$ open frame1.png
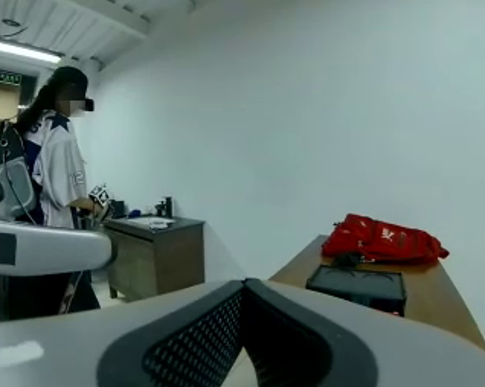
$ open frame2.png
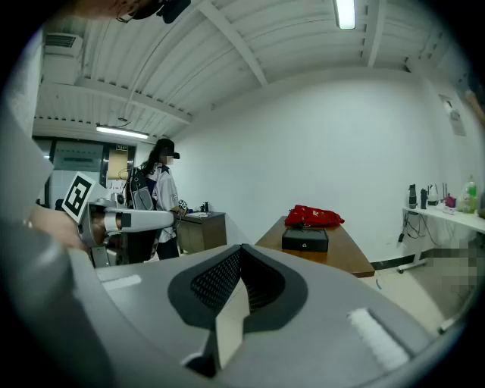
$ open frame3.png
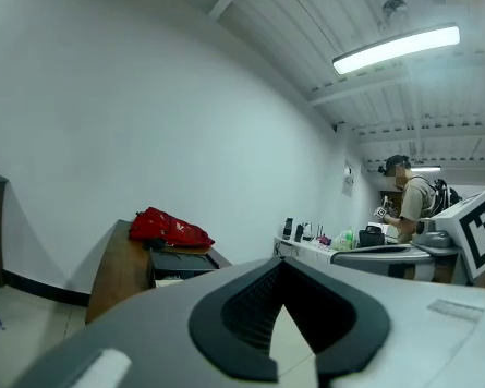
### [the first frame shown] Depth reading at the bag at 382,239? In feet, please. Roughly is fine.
It's about 3 ft away.

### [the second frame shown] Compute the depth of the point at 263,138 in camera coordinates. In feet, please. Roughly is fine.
5 ft or so.

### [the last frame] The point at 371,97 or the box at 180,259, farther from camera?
It would be the point at 371,97.

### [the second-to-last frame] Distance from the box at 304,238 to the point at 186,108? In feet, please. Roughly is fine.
About 10 ft apart.

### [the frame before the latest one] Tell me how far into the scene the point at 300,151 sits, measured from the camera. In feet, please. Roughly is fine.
It's roughly 4 ft from the lens.

